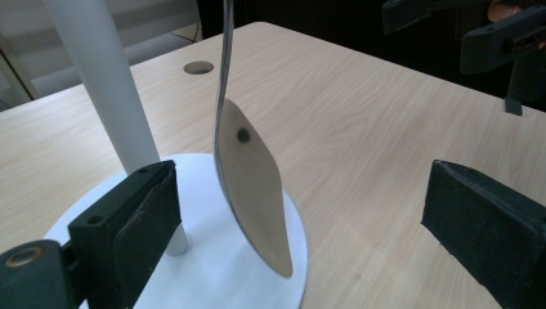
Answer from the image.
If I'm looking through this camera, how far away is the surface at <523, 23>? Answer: 5.7 in or so.
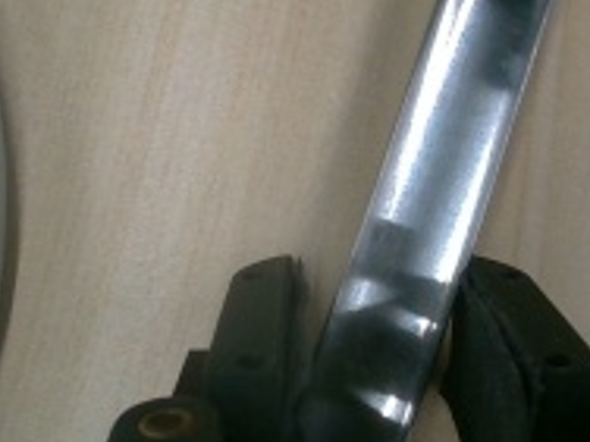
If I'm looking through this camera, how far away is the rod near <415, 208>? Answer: 3.5 in or so.
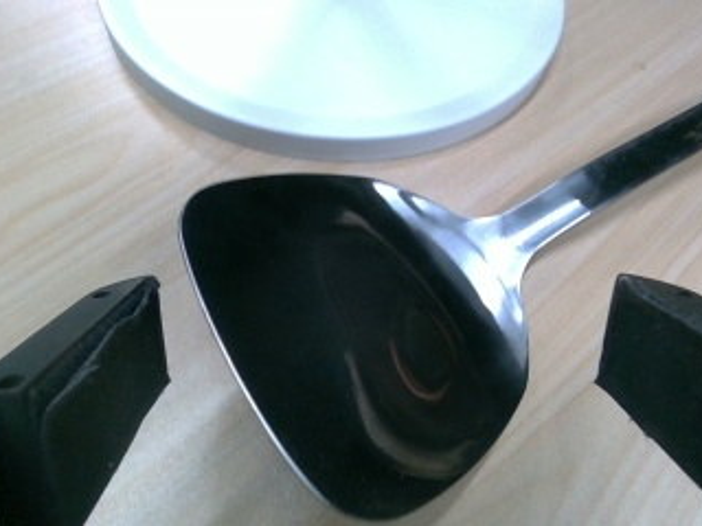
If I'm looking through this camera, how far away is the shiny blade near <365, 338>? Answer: 5.7 in or so.
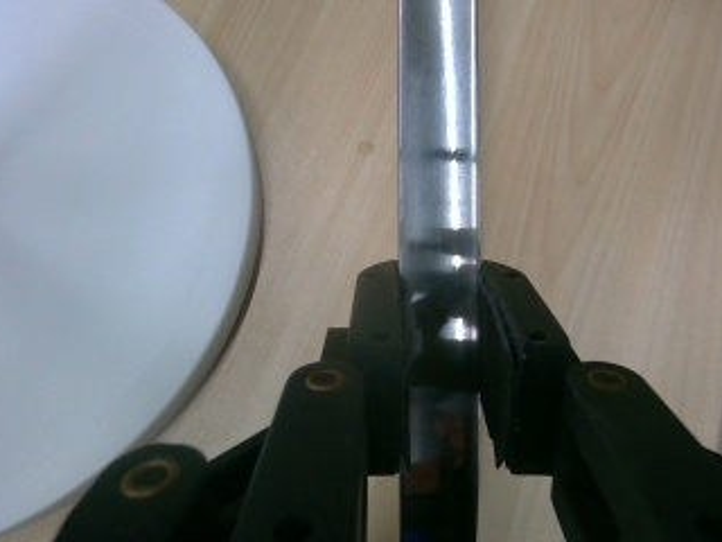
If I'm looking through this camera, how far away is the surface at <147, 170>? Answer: 6.7 in or so.
